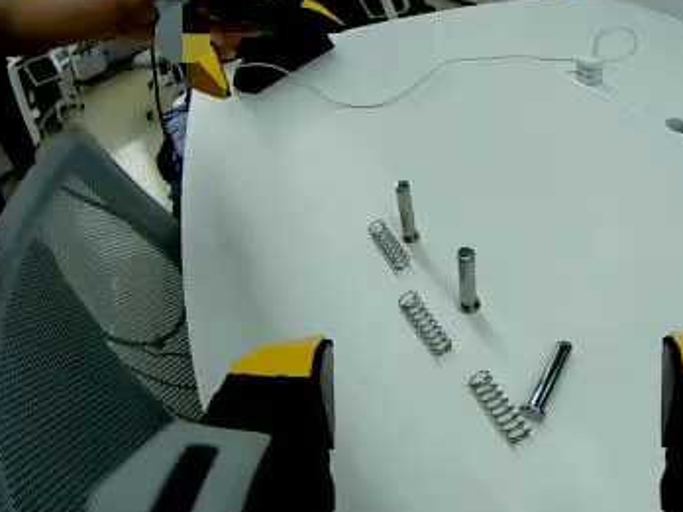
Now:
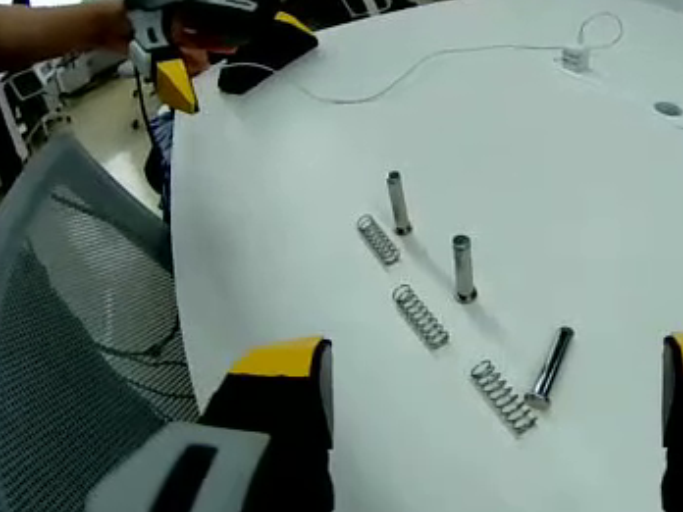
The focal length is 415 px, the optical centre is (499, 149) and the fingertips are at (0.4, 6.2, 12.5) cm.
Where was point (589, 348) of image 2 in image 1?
[586, 362]
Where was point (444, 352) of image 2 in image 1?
[446, 359]
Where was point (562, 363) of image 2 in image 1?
[559, 377]
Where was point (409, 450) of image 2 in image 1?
[407, 453]
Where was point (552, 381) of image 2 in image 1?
[548, 394]
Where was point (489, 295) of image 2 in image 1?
[491, 306]
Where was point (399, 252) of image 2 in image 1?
[408, 257]
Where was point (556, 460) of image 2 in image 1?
[552, 468]
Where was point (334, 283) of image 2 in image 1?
[345, 287]
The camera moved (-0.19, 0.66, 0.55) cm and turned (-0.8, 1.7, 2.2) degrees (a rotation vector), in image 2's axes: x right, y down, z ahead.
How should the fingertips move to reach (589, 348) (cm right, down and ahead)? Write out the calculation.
Match in image 1: (586, 362)
Lens distortion: too large to triangulate
Depth ≈ 25.0 cm
Right of the camera ≈ 6.0 cm
Down from the camera ≈ 13.3 cm
From the fingertips = (right, down, depth) - fingertips = (6.0, 13.3, 25.0) - (0.4, 6.2, 12.5) = (5.6, 7.1, 12.5) cm
Is that point where the fingertips would close? no
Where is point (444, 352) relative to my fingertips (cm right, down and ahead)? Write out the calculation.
Match in image 1: (446, 359)
Lens distortion: too large to triangulate
Depth ≈ 24.8 cm
Right of the camera ≈ -3.6 cm
Down from the camera ≈ 13.4 cm
From the fingertips = (right, down, depth) - fingertips = (-3.6, 13.4, 24.8) - (0.4, 6.2, 12.5) = (-4.0, 7.2, 12.3) cm
Is that point where the fingertips would close? no
